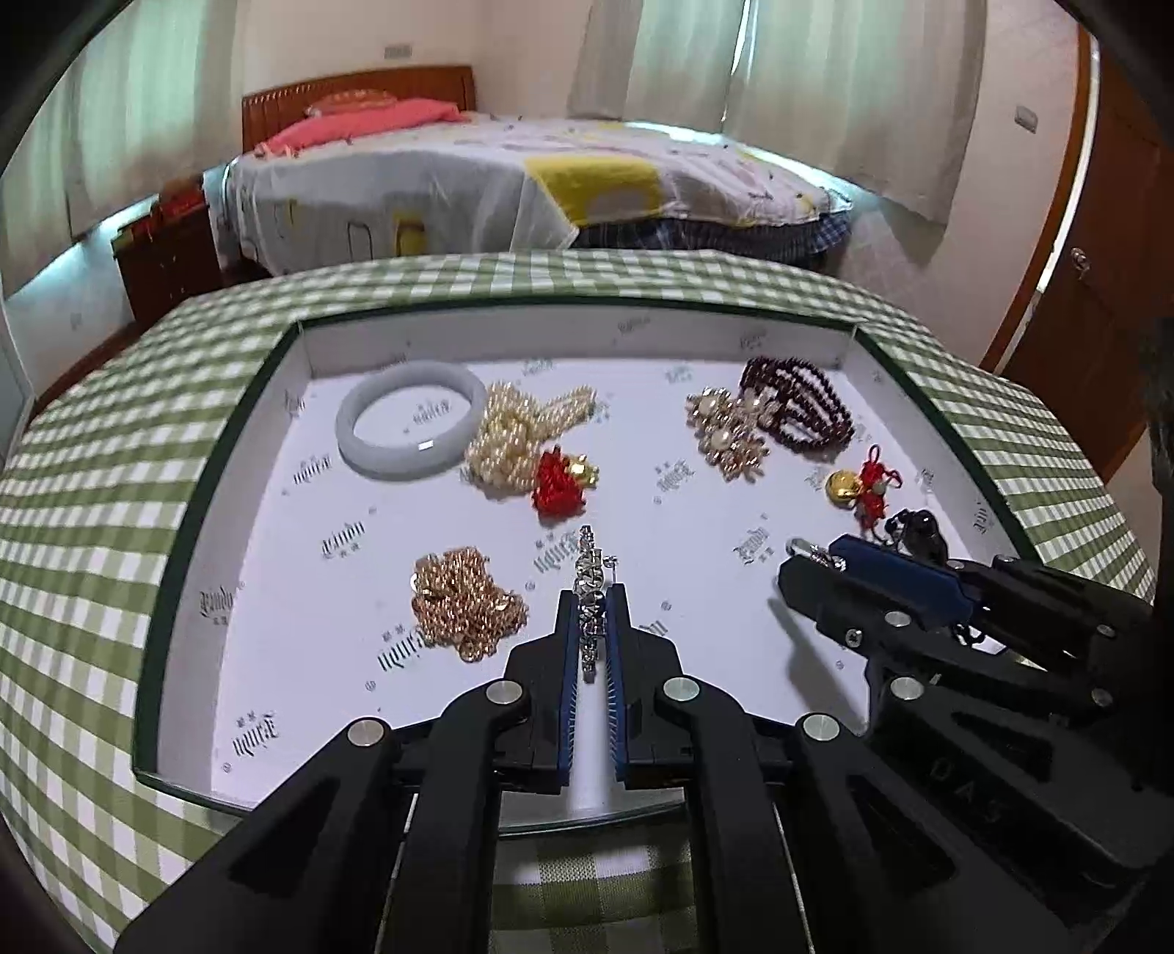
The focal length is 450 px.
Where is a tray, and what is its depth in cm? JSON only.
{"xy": [283, 634], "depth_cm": 11.5}
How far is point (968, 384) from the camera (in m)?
0.32
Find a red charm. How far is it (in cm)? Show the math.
Location: (556, 498)
Edge pixels: (539, 460), (567, 516)
Size in the image = sqrt((567 - 539)**2 + (516 - 460)**2) = 63 px
Physical size ~ 2.2 cm
Depth = focal length * physical size / size in the image = 450 * 2.2 / 63 = 15.7 cm
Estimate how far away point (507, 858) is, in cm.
8.6
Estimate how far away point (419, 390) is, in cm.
19.9
